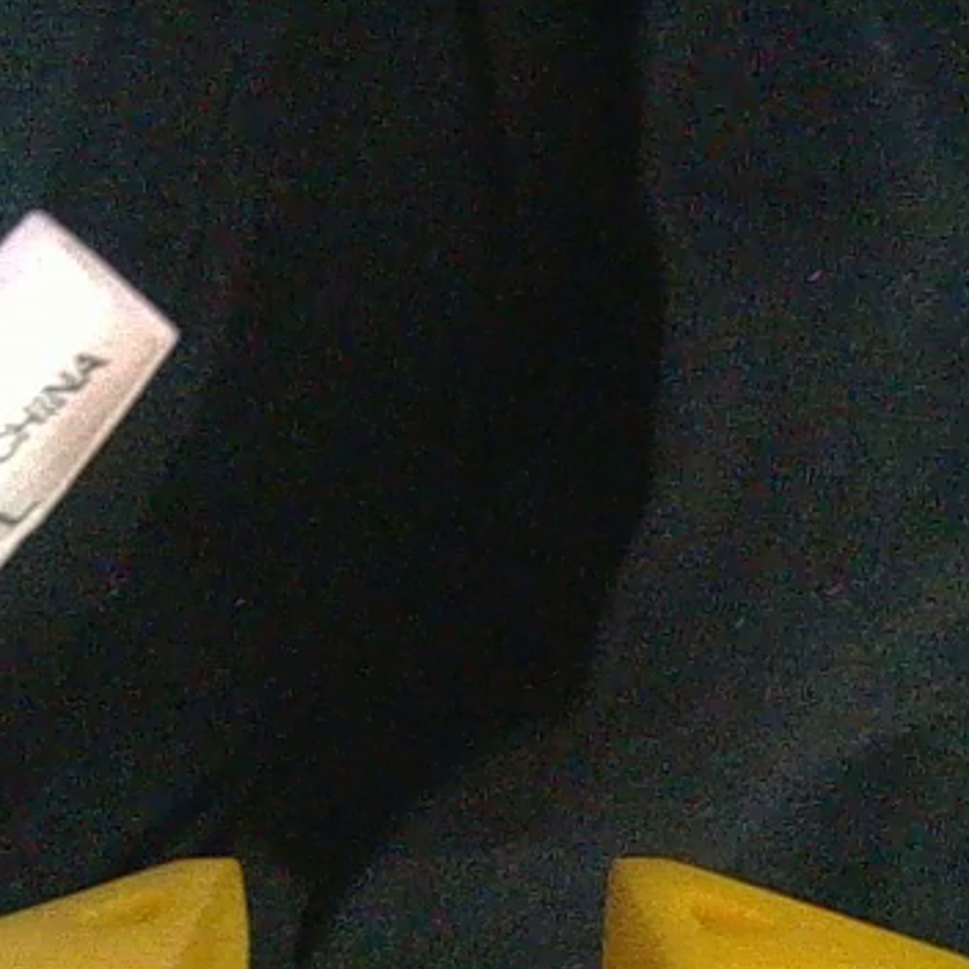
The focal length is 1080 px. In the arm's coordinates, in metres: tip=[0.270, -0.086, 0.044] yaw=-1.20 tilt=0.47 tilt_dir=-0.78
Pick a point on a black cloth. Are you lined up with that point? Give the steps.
Black cloth: at (920, 408)
Spot straight below the gripper: (317, 777)
Error right in the picture: about 0.075 m
Error up in the picture: about 0.036 m
Picture right, in the arm's axes = (cos(yaw), sin(yaw)) = (cos(-1.20), sin(-1.20)) = (0.362, -0.932)
Picture up, in the arm's axes = (-sin(yaw), cos(yaw)) = (0.932, 0.362)
Move = error right * picture right + error up * picture up = 0.075 * (0.362, -0.932) + 0.036 * (0.932, 0.362) = (0.061, -0.057) m
Goal = tip + move = (0.270, -0.086) + (0.061, -0.057) = (0.331, -0.143) m
Distance to move = sqrt(0.061^2 + (-0.057)^2) = 0.083 m
Lined up (within 0.02 m)? 0.083 >= 0.02, so no
